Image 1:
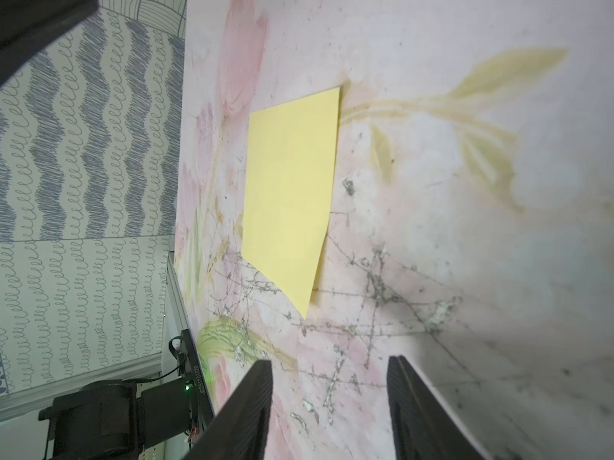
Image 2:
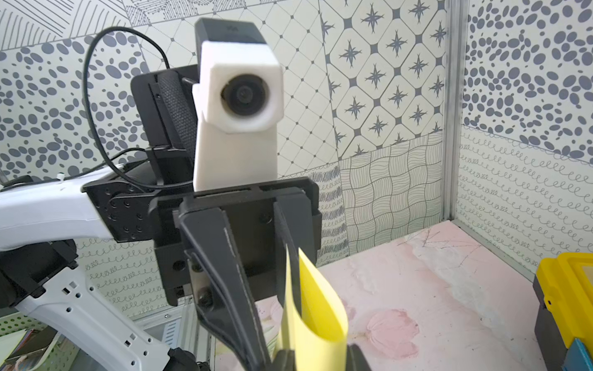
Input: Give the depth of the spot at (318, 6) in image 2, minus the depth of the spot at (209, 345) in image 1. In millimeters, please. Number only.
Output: 239
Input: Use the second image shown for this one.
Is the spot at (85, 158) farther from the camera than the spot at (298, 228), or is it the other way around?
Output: spot at (85, 158)
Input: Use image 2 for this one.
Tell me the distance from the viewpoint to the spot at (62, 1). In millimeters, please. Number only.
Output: 511
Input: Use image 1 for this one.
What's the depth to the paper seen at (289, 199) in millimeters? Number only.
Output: 176
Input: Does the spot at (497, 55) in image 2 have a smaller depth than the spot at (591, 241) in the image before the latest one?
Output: No
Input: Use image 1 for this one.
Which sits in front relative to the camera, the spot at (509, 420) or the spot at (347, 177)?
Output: spot at (509, 420)
